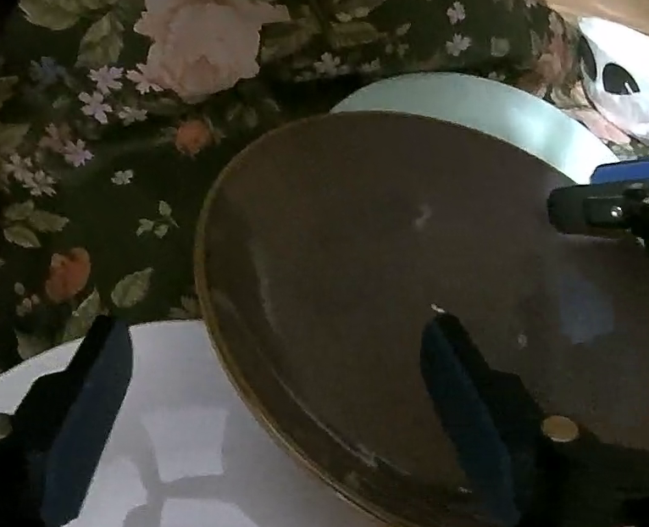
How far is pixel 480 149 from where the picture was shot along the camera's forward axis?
229mm

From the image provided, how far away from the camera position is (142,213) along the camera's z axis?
0.206 meters

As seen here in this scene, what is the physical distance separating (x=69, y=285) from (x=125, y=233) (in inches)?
1.26

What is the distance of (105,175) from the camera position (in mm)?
215

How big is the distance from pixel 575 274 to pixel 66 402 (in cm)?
19.5

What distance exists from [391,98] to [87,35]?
0.154m

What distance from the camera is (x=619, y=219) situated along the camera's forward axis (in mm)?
180

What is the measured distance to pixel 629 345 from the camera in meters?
0.180

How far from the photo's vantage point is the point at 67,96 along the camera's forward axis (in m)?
0.198

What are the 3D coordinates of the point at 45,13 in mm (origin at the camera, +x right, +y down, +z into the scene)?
(-107, -94, 162)

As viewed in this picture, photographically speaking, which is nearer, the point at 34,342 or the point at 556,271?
the point at 34,342

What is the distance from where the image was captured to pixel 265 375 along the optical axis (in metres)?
0.134

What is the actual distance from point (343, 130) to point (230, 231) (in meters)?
0.077

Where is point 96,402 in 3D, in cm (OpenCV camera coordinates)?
(-4.3, 2.8, 9.1)

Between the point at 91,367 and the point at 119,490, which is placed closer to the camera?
the point at 91,367

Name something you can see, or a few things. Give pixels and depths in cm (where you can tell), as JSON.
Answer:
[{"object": "dark brown plate", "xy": [385, 251]}, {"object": "floral cloth", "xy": [107, 119], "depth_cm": 20.9}, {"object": "pale green plate", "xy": [496, 110], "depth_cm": 27.6}]

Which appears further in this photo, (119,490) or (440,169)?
(440,169)

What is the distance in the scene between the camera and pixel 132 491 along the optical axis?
0.143 m
